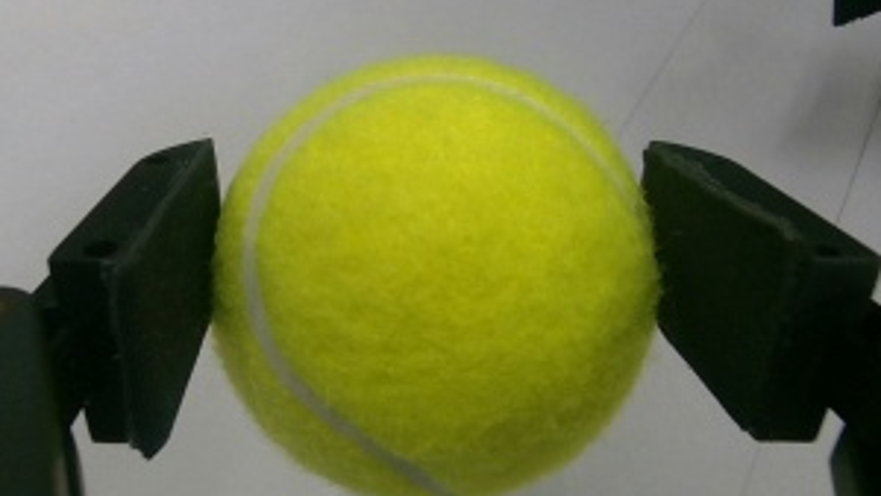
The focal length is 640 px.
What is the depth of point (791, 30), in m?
0.327
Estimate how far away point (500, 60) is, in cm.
30.1
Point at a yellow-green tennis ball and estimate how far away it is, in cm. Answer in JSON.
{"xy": [436, 286], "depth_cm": 8.5}
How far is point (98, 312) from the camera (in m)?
0.075
